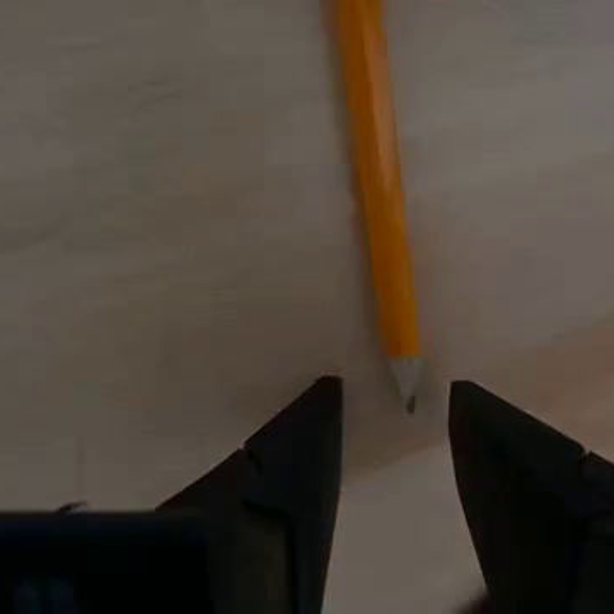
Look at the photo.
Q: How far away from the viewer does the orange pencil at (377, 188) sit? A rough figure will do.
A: 9 centimetres
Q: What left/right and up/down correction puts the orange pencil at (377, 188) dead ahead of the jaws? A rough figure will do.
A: left: 1 centimetre and up: 4 centimetres
